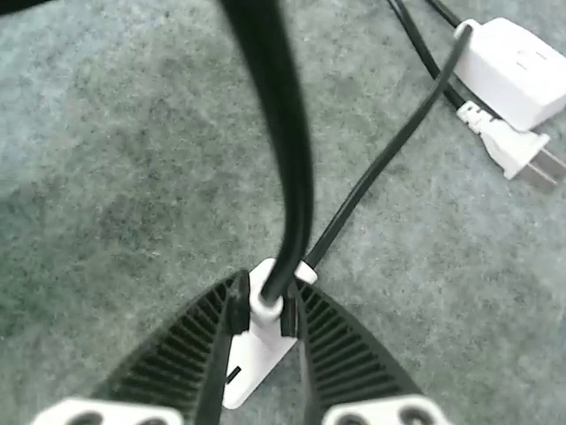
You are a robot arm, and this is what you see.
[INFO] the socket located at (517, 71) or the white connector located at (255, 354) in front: white connector
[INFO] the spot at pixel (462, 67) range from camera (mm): 185
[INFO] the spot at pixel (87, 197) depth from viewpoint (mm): 163
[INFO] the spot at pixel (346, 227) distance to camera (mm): 168
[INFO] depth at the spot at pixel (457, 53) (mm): 184
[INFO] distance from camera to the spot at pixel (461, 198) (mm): 174
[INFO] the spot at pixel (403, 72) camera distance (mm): 183
